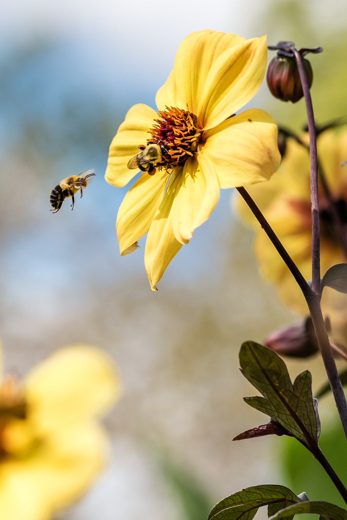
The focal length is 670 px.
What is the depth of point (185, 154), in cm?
26.3
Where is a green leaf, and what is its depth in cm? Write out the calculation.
Location: (280, 392)
Edges: (243, 343), (317, 440)
Span in pixels = sqrt((317 - 243)^2 + (440 - 343)^2) = 122 px
Actual span ≈ 3.8 cm
Distance = focal length * actual span / span in pixels = 670 * 3.8 / 122 = 20.9 cm
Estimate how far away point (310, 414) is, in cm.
21.4
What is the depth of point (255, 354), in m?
0.203
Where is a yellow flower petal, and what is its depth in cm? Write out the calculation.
Location: (162, 233)
Edges: (152, 289), (176, 168)
Span in pixels = sqrt((176 - 152)^2 + (289 - 168)^2) = 123 px
Actual span ≈ 4.5 cm
Distance = focal length * actual span / span in pixels = 670 * 4.5 / 123 = 24.5 cm
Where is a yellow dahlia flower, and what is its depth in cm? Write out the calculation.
Location: (192, 144)
Edges: (151, 285), (244, 40)
Span in pixels = sqrt((244 - 151)^2 + (285 - 40)^2) = 262 px
Actual span ≈ 9.8 cm
Distance = focal length * actual span / span in pixels = 670 * 9.8 / 262 = 25.1 cm
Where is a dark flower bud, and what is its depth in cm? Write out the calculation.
Location: (294, 340)
Edges: (264, 343), (316, 338)
Span in pixels = sqrt((316 - 264)^2 + (343 - 338)^2) = 52 px
Actual span ≈ 2.3 cm
Distance = focal length * actual span / span in pixels = 670 * 2.3 / 52 = 29.6 cm
